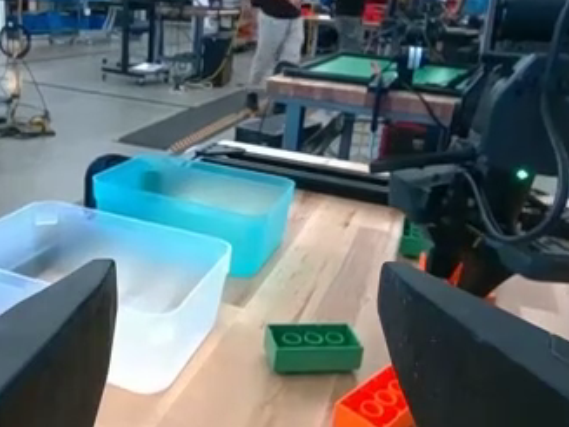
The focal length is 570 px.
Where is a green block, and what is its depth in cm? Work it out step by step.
Position in the image: (314, 344)
Opposite edges: (265, 348), (362, 348)
Size in the image = 362 - 265 = 97 px
True size ~ 6.8 cm
Distance = focal length * true size / size in the image = 570 * 6.8 / 97 = 40.0 cm
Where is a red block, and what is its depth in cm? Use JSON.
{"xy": [374, 408], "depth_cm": 33.7}
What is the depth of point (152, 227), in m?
0.476
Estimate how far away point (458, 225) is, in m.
0.414
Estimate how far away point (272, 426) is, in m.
0.347
